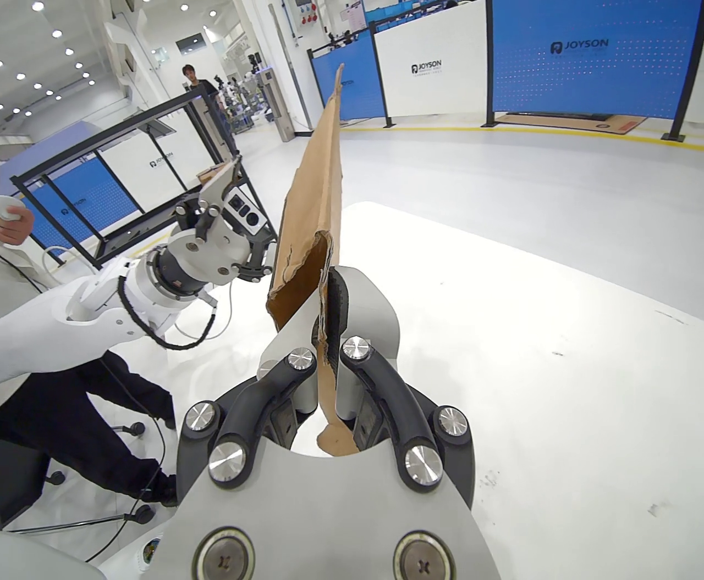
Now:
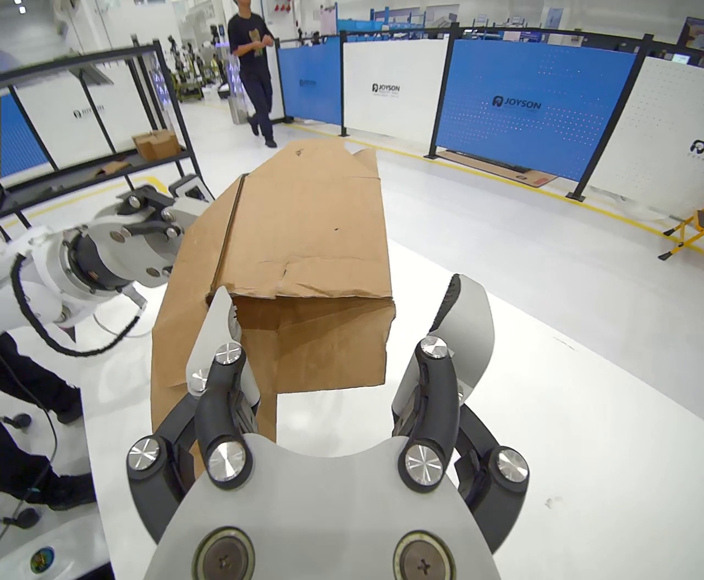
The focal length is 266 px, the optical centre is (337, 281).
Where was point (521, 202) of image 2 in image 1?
[606, 155]
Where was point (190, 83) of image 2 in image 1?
[240, 114]
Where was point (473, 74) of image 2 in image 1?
[521, 25]
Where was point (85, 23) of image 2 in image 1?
[145, 82]
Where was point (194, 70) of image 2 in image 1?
[242, 101]
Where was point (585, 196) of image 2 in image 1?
[685, 135]
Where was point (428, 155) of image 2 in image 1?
[485, 124]
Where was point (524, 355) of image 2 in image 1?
[618, 337]
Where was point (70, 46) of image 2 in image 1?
[137, 106]
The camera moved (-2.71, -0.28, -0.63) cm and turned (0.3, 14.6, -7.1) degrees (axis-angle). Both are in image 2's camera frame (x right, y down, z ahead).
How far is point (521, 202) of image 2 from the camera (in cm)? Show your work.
Same point in image 1: (606, 155)
Lens distortion: too large to triangulate
Depth by eye ≈ 206.3 cm
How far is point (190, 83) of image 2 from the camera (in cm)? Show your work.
Same point in image 1: (240, 114)
Lens distortion: too large to triangulate
Depth by eye ≈ 392.0 cm
